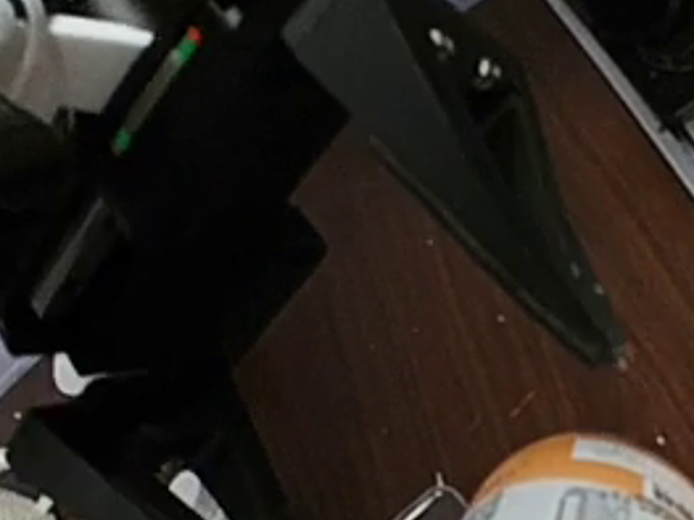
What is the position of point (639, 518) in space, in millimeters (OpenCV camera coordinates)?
(43, 38, 122)

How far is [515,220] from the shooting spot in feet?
0.474

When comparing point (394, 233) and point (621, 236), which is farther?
point (394, 233)

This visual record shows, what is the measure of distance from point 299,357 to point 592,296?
42.7 cm

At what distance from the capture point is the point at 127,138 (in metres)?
0.174

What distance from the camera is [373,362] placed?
517mm

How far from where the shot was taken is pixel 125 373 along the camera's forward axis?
0.219m

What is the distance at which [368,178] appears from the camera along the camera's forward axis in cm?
62.6

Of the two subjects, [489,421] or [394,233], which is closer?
[489,421]

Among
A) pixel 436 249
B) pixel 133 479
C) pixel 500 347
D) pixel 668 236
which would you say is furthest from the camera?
pixel 436 249

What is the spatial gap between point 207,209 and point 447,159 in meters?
0.064

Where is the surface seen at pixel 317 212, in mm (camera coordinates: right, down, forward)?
(-21, -34, 642)

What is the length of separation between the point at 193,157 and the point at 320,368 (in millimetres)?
385

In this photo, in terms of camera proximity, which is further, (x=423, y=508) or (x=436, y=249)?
(x=436, y=249)

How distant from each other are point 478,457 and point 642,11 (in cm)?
27.2

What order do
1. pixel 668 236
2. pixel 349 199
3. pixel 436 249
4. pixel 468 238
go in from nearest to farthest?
pixel 468 238 → pixel 668 236 → pixel 436 249 → pixel 349 199

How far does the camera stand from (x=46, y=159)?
13.8 cm

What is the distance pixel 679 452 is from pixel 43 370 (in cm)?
63.4

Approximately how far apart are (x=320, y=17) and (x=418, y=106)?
0.023 m

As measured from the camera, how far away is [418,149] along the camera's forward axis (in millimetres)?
146

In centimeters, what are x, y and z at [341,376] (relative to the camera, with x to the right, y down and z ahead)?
(-0.3, 6.9, 52.9)

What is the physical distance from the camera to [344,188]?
63.6cm

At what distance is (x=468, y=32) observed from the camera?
0.174m
